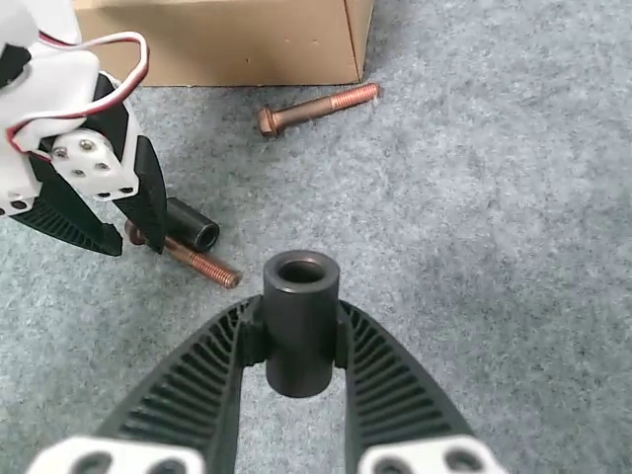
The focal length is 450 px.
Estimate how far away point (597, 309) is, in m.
0.203
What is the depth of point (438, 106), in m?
0.261
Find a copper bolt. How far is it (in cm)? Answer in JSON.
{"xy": [273, 122], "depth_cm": 26.3}
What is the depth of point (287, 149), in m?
0.270
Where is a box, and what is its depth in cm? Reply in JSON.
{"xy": [204, 41], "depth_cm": 25.9}
